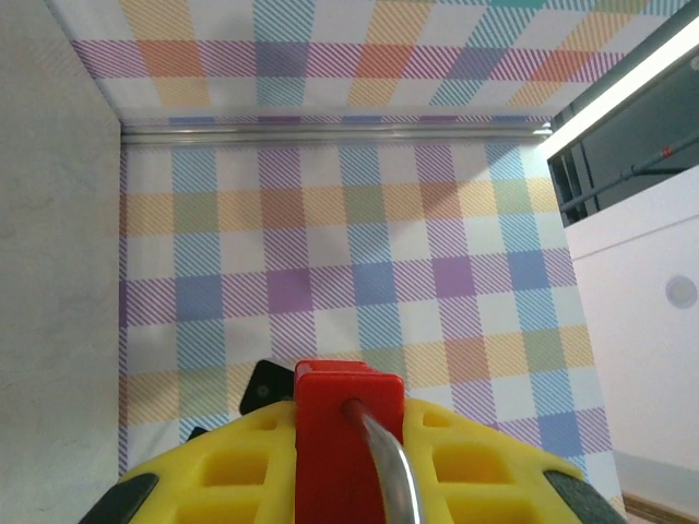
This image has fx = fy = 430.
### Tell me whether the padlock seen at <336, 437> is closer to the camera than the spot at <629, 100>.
Yep

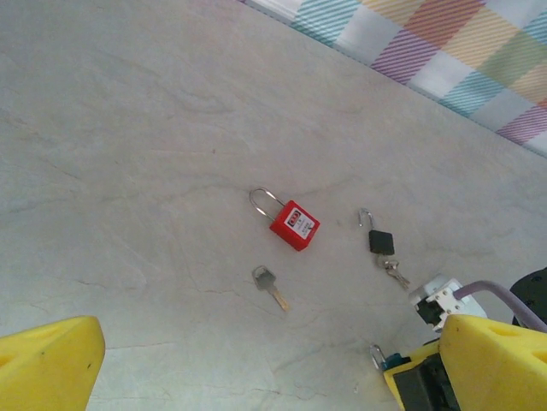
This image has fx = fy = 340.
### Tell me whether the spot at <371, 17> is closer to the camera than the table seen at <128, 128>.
Nope

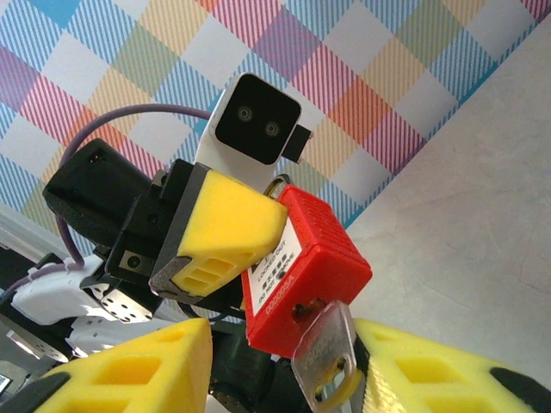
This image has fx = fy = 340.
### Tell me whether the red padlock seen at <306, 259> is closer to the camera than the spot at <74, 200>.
Yep

